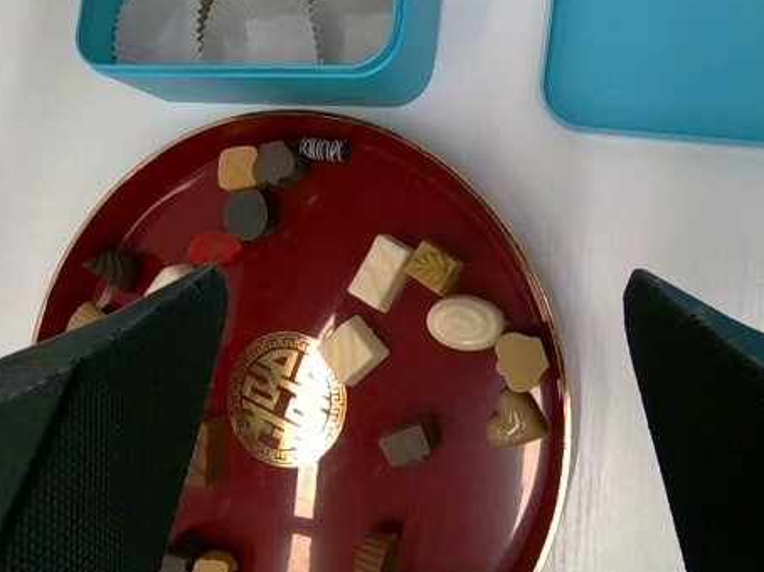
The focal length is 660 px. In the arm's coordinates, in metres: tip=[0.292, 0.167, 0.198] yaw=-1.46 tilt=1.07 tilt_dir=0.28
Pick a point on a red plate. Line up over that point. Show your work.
Red plate: at (475, 510)
Going straight down, the gripper lands at: (533, 303)
Gap right in the image ≈ -0.032 m
Gap up in the image ≈ -0.097 m
Image right, in the arm's axes = (cos(yaw), sin(yaw)) = (cos(-1.46), sin(-1.46)) = (0.111, -0.994)
Image up, in the arm's axes = (-sin(yaw), cos(yaw)) = (0.994, 0.111)
Move = gap right × image right + gap up × image up = -0.032 × (0.111, -0.994) + (-0.097) × (0.994, 0.111) = (-0.100, 0.021) m
Target = tip + move = (0.292, 0.167) + (-0.100, 0.021) = (0.192, 0.188) m
Distance to move = √((-0.100)² + 0.021²) = 0.102 m
Lined up before the move (within 0.02 m)? 0.102 ≥ 0.02, so no
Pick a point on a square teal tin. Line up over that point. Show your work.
Square teal tin: at (396, 73)
Going straight down, the gripper lands at: (533, 303)
Gap right in the image ≈ -0.059 m
Gap up in the image ≈ 0.109 m
Image right, in the arm's axes = (cos(yaw), sin(yaw)) = (cos(-1.46), sin(-1.46)) = (0.111, -0.994)
Image up, in the arm's axes = (-sin(yaw), cos(yaw)) = (0.994, 0.111)
Move = gap right × image right + gap up × image up = -0.059 × (0.111, -0.994) + 0.109 × (0.994, 0.111) = (0.102, 0.071) m
Target = tip + move = (0.292, 0.167) + (0.102, 0.071) = (0.394, 0.238) m
Distance to move = √(0.102² + 0.071²) = 0.124 m
Lined up before the move (within 0.02 m)? 0.124 ≥ 0.02, so no
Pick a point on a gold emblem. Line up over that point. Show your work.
Gold emblem: at (285, 396)
Going straight down, the gripper lands at: (533, 303)
Gap right in the image ≈ -0.134 m
Gap up in the image ≈ -0.047 m
Image right, in the arm's axes = (cos(yaw), sin(yaw)) = (cos(-1.46), sin(-1.46)) = (0.111, -0.994)
Image up, in the arm's axes = (-sin(yaw), cos(yaw)) = (0.994, 0.111)
Move = gap right × image right + gap up × image up = -0.134 × (0.111, -0.994) + (-0.047) × (0.994, 0.111) = (-0.062, 0.128) m
Target = tip + move = (0.292, 0.167) + (-0.062, 0.128) = (0.230, 0.295) m
Distance to move = √((-0.062)² + 0.128²) = 0.142 m
Lined up before the move (within 0.02 m)? 0.142 ≥ 0.02, so no
